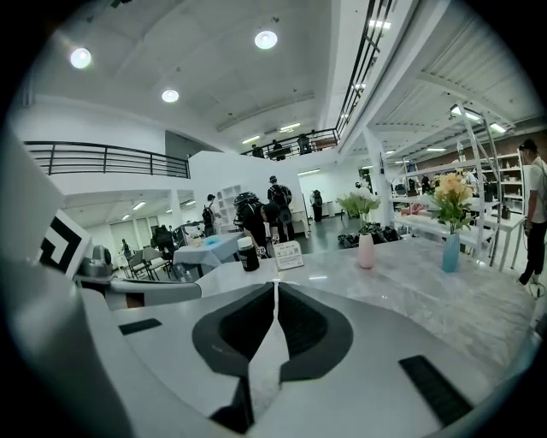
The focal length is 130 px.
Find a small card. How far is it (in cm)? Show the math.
Pixel: (288, 255)
Endpoints: (275, 257), (301, 252)
Apparent span = sqrt((301 - 275)^2 + (257 - 252)^2) = 26 px
Actual span: about 11.7 cm
Depth = focal length * actual span / apparent span = 130 * 11.7 / 26 = 58.5 cm
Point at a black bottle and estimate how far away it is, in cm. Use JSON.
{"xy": [249, 255], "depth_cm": 58.5}
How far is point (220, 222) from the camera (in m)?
3.97
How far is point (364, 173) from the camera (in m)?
4.35
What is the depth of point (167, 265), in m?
2.43
